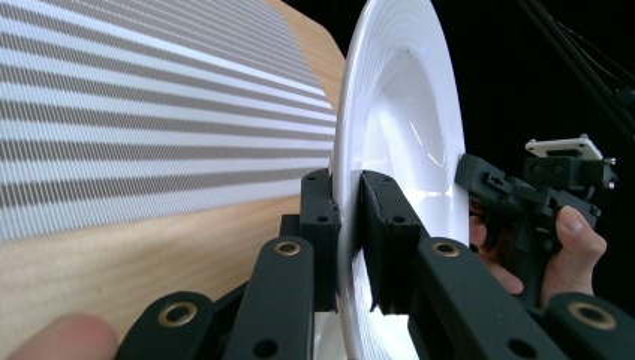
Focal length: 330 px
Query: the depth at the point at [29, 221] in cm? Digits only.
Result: 14.0
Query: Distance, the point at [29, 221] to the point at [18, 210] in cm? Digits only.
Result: 0.6
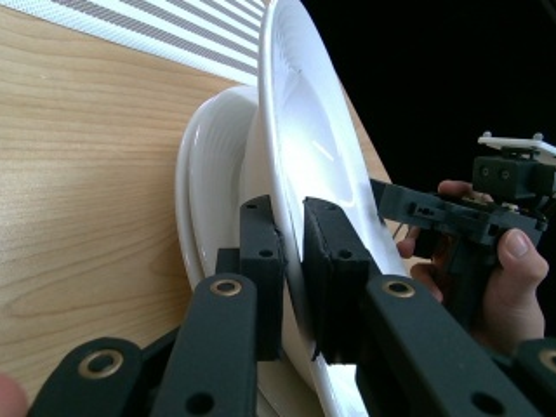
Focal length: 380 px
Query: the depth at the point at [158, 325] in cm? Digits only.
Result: 15.5
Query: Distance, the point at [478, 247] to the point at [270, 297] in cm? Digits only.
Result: 24.2
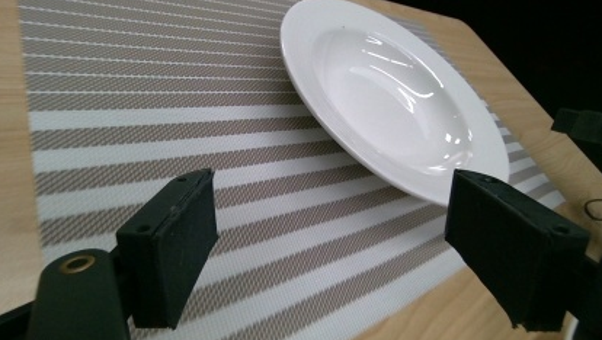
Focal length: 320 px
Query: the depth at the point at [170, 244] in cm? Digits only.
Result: 7.1
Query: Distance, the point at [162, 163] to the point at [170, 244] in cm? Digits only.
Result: 10.3
